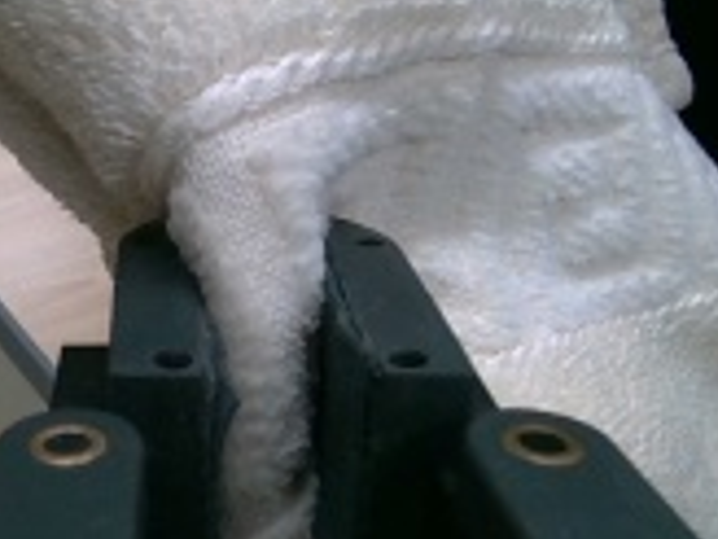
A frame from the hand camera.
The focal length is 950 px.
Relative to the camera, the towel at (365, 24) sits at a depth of 10.5cm.
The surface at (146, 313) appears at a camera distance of 8.4cm.
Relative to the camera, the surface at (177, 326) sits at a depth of 8.3cm.
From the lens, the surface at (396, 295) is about 9.0cm away.
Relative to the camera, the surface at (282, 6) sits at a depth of 9.8cm.
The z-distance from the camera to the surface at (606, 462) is 7.3cm.
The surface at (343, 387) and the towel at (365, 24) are 4.1cm apart.
